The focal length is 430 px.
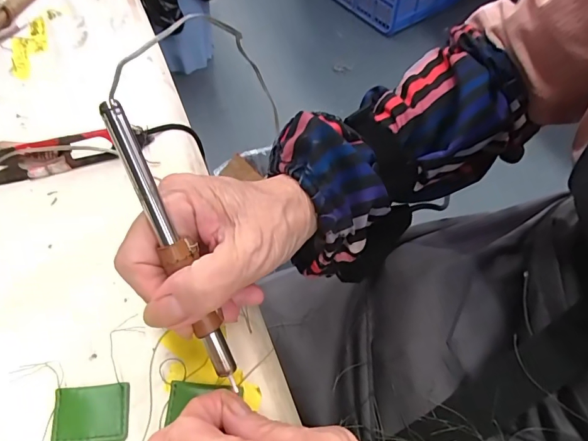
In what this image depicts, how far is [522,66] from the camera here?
0.941 feet

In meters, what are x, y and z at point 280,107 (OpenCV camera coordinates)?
(-0.043, -0.312, 1.236)

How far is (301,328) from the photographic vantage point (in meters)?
0.33

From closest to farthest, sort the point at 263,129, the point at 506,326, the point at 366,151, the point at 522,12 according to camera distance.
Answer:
the point at 366,151 < the point at 522,12 < the point at 506,326 < the point at 263,129

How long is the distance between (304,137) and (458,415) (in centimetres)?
20.7

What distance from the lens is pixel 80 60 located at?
0.34m

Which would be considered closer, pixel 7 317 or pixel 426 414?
pixel 7 317

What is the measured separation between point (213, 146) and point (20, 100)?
110.1 cm

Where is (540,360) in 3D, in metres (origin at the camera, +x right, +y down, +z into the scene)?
(0.156, 0.090, 0.282)

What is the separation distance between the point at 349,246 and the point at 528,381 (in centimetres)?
15.4

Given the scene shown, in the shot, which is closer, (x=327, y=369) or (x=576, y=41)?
(x=576, y=41)

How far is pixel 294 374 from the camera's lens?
1.039 feet

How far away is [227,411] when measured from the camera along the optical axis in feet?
0.58

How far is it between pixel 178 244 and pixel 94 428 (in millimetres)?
98

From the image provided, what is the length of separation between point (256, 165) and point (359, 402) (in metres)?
0.62

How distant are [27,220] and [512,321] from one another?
0.34 metres

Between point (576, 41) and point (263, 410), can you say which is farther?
point (576, 41)

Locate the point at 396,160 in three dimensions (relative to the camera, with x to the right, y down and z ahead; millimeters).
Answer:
(60, -35, 268)

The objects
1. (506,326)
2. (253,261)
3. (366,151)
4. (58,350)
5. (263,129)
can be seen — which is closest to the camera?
(253,261)

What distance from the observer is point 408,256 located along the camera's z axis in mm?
347

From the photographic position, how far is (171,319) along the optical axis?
16.8 cm

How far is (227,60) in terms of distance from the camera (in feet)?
4.20

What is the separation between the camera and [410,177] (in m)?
0.27
